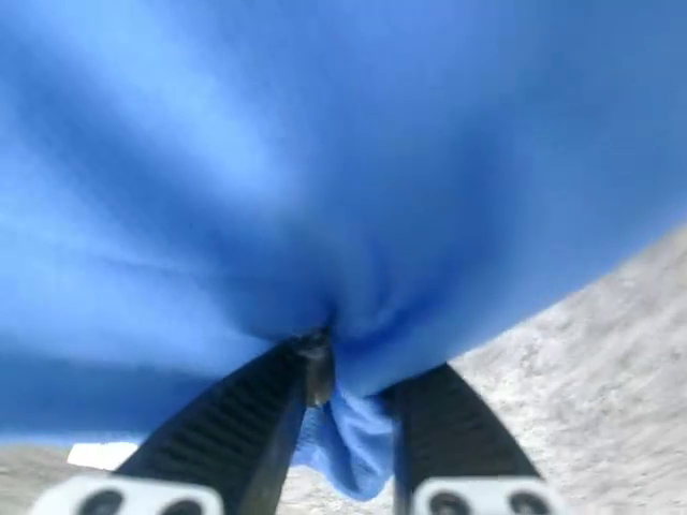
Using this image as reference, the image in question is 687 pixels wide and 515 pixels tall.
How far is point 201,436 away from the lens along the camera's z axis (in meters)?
0.088

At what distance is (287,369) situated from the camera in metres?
0.109

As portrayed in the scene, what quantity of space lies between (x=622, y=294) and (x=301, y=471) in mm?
118

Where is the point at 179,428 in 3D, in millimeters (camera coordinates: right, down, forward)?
(-32, 31, 89)

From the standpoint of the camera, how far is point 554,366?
4.89 inches

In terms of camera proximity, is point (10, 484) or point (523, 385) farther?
point (10, 484)

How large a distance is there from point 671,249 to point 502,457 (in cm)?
5.3

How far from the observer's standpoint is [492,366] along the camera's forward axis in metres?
0.124

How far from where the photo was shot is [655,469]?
0.176 metres

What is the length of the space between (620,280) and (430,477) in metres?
0.057

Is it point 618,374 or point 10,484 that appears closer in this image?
point 618,374

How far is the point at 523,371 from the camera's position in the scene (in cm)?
12.6

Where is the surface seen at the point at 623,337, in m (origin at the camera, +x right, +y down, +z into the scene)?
(0.064, 0.019, 0.116)

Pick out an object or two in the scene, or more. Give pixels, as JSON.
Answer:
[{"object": "blue shirt", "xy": [321, 161]}]

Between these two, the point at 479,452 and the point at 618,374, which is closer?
the point at 479,452

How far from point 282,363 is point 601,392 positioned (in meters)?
0.089

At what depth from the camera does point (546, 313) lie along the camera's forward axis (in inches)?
4.25

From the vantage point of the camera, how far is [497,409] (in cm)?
14.0
